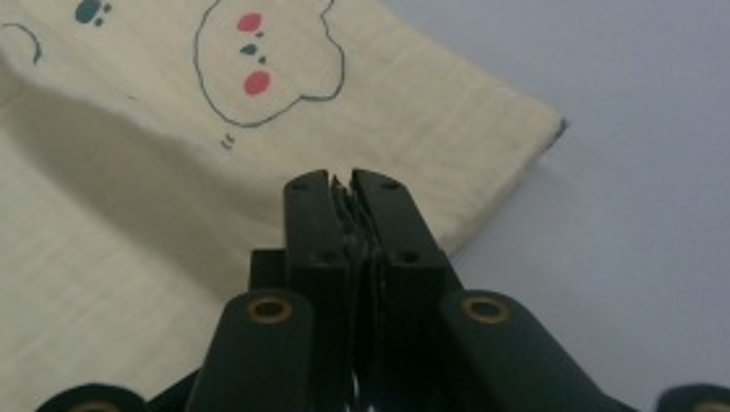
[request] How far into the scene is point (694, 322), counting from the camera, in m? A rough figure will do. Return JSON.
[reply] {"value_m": 0.15}
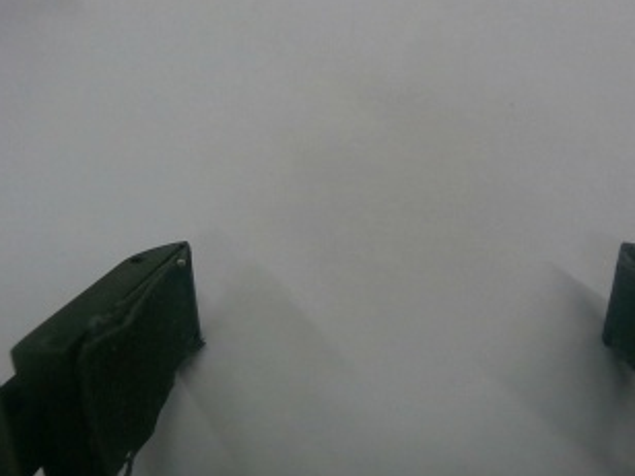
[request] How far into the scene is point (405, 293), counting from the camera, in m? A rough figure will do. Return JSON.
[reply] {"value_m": 0.11}
